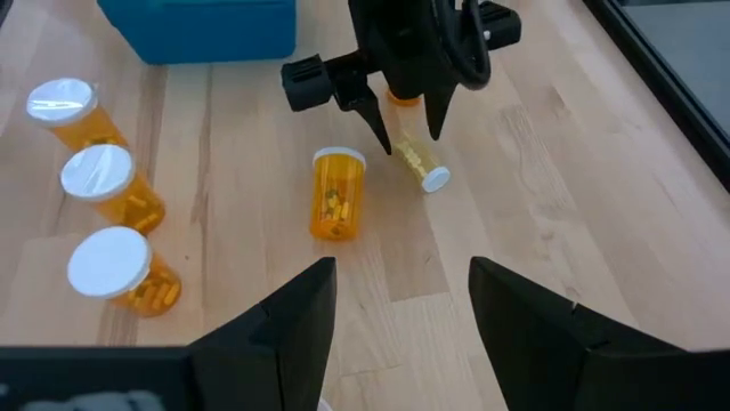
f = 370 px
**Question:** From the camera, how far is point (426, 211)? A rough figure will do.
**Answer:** 326 mm

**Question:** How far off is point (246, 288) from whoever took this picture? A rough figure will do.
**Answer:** 284 mm

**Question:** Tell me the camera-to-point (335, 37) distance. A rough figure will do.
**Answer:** 436 mm

